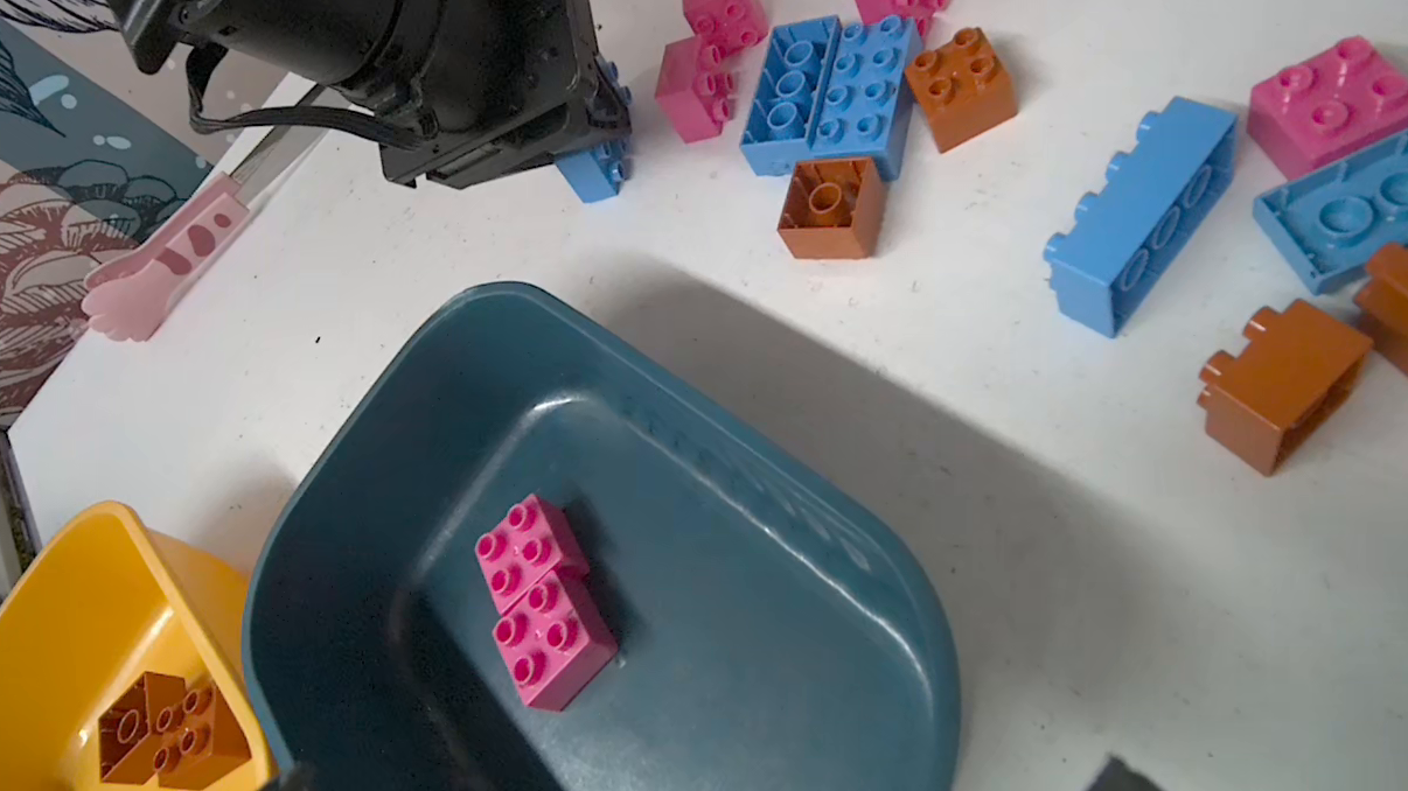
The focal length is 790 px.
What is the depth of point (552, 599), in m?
0.277
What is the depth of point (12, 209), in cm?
61.8
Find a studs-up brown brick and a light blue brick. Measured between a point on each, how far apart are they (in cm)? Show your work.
Studs-up brown brick: pixel (963, 86), depth ≈ 29.9 cm
Light blue brick: pixel (800, 51), depth ≈ 34.7 cm
Difference in the image plane ≈ 6.4 cm
Depth difference = 34.7 − 29.9 = 4.8 cm
Distance = √(difference in the image plane² + depth difference²) = √(6.4² + 4.8²) = 8.0 cm
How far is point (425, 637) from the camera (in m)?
0.325
